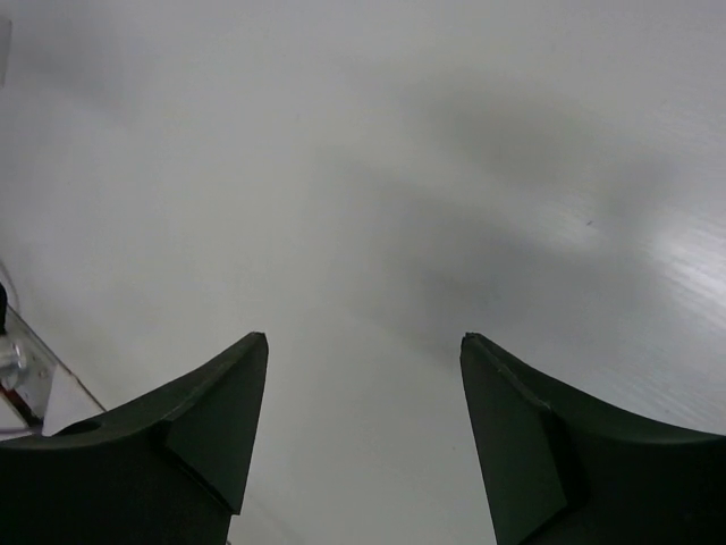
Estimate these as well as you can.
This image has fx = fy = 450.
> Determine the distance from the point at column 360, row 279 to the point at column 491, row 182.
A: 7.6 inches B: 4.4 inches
B
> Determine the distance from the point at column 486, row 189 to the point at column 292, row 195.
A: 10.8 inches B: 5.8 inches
B
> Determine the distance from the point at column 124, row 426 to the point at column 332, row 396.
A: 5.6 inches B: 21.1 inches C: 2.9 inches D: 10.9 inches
D
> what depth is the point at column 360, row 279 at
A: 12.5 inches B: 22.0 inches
A
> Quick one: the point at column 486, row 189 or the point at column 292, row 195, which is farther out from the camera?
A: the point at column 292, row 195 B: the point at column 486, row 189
A
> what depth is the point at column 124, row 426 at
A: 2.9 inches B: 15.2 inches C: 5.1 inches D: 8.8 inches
A
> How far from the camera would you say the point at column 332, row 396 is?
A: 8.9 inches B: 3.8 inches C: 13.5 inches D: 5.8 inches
C
